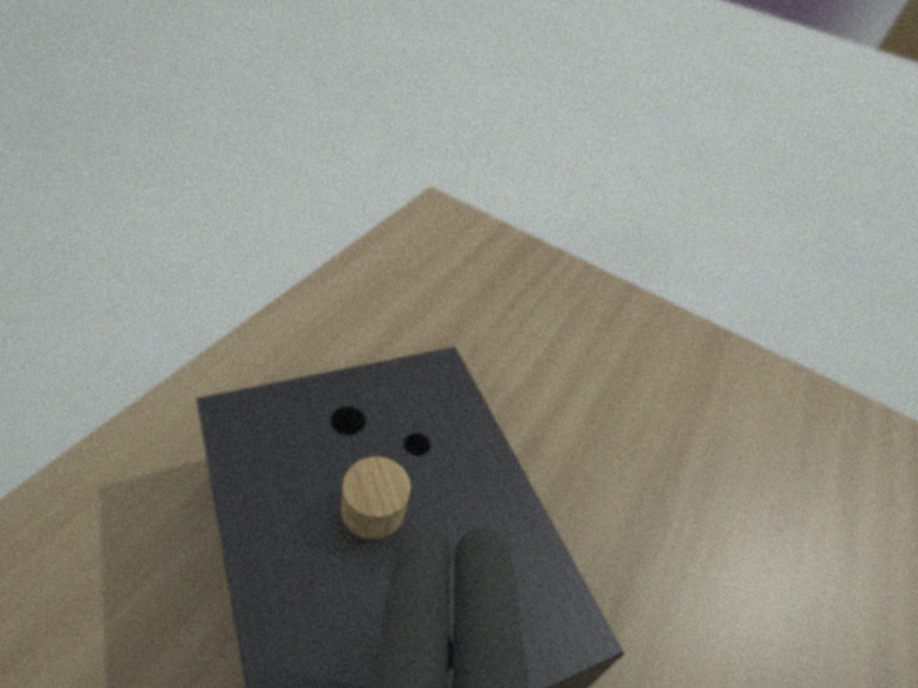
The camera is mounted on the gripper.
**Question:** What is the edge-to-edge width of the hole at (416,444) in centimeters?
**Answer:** 0.8

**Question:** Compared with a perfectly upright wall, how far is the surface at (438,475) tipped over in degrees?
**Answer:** 90

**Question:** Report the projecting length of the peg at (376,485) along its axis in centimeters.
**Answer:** 1.1

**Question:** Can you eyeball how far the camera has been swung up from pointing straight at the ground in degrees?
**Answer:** 45

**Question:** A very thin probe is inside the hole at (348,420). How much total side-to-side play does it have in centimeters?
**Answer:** 1.0

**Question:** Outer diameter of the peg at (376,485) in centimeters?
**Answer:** 1.5

